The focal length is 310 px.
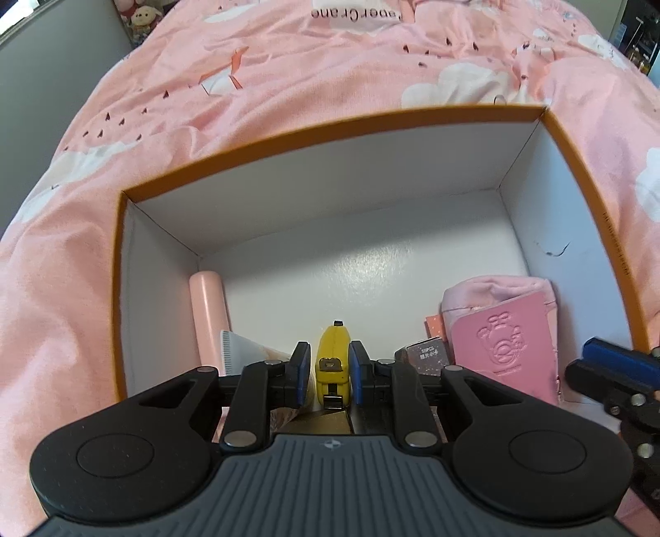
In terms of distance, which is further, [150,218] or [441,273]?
[441,273]

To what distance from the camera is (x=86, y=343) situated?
0.532 feet

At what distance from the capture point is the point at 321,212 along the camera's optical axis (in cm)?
24.8

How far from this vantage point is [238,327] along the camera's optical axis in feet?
0.802

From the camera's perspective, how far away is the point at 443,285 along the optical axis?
0.238m

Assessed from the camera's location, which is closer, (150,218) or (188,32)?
(150,218)

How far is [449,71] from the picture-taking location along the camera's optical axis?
0.897 ft

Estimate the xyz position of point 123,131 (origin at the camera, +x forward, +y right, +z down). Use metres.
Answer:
(0.326, -0.293, -0.204)

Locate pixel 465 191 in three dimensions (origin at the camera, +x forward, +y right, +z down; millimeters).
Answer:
(257, 123, -77)

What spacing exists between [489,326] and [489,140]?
13.2 centimetres

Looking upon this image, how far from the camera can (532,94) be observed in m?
0.287

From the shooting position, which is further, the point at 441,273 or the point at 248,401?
the point at 441,273

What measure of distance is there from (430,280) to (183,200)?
19.5cm

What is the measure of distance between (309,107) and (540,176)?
0.221 metres

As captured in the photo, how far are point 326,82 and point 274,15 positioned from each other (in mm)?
306

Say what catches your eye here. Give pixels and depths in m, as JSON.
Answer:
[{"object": "white tube", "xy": [243, 351], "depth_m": 0.143}, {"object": "pink embossed case", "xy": [503, 351], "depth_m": 0.169}, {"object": "orange-rimmed white box", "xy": [289, 136], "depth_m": 0.161}, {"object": "pink cylinder", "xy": [208, 314], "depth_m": 0.229}, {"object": "small dark card box", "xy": [425, 355], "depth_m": 0.173}]

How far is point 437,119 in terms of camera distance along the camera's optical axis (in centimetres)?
16.4

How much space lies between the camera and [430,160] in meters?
0.206
